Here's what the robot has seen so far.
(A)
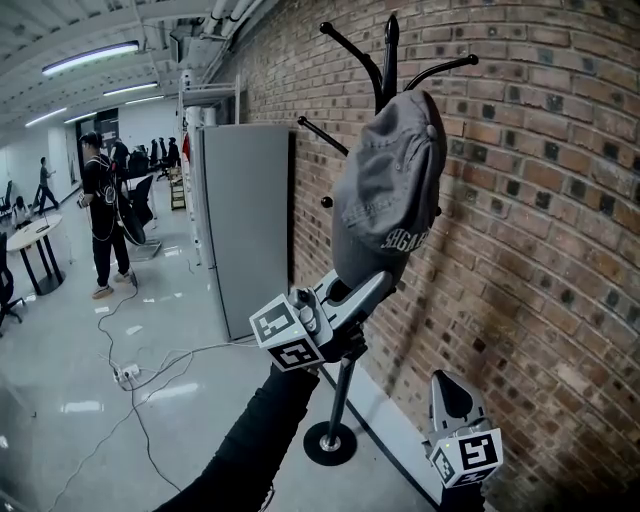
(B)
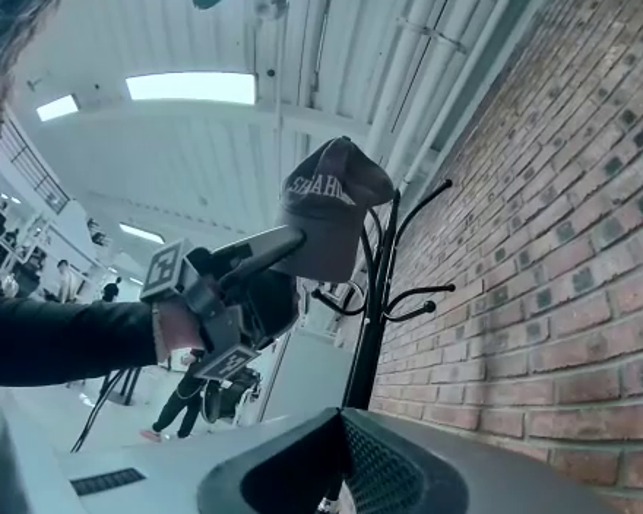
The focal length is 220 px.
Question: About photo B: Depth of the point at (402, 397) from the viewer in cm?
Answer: 70.0 cm

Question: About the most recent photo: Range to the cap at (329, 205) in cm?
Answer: 26.7 cm

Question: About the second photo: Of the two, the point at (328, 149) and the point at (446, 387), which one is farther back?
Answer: The point at (446, 387)

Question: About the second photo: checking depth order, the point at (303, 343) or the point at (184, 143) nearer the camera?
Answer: The point at (303, 343)

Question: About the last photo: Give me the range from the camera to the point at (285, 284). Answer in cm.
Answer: 26.0 cm

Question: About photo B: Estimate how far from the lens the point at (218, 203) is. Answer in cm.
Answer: 299.5 cm

